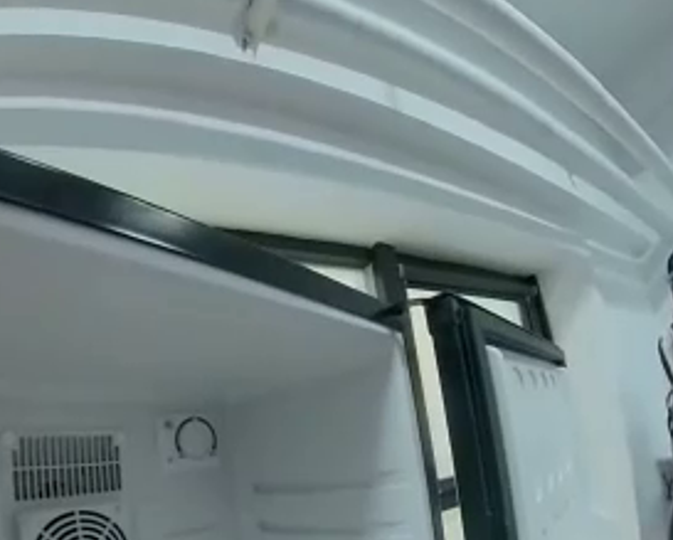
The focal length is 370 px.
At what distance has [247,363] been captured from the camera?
0.877 feet

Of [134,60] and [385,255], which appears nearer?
[134,60]

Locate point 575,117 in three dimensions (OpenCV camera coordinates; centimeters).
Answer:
(81.4, -57.6, 117.6)

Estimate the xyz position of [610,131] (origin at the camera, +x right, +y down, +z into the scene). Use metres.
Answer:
(0.960, -0.549, 1.170)

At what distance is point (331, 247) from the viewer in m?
1.303

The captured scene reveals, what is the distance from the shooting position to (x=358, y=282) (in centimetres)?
134.7

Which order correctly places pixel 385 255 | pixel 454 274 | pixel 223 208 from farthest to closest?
pixel 454 274, pixel 385 255, pixel 223 208

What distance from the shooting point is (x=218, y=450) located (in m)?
0.342

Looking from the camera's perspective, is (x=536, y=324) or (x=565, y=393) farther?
(x=536, y=324)

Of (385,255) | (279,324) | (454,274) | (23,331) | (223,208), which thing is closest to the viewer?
(23,331)

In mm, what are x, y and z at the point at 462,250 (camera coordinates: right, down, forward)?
(499, -90, 1466)

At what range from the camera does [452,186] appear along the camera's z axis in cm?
131.4

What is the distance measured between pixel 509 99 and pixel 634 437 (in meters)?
1.560

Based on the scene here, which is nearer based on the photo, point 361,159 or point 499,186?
point 361,159

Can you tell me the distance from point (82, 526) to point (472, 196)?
1.400 meters

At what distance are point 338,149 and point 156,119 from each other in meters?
0.502

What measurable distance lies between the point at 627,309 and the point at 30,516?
2.401m

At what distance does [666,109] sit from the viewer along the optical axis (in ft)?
6.352

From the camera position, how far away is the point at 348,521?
0.857ft

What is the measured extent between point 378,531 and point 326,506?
2.14 inches

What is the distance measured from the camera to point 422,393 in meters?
0.280

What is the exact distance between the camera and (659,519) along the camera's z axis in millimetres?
1213

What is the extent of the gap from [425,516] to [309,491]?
0.112 metres
